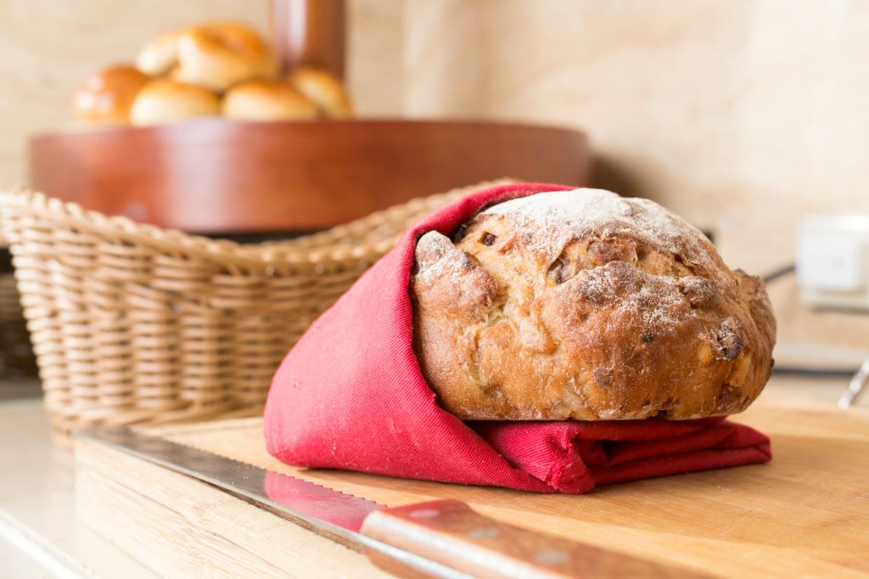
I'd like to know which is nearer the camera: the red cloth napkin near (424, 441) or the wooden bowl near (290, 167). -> the red cloth napkin
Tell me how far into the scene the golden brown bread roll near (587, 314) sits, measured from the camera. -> 55.8 centimeters
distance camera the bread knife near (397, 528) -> 50.5 centimeters
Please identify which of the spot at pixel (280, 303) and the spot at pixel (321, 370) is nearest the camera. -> the spot at pixel (321, 370)
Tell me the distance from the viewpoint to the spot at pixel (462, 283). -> 57.8 centimeters
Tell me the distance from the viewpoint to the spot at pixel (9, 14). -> 134.5 centimeters
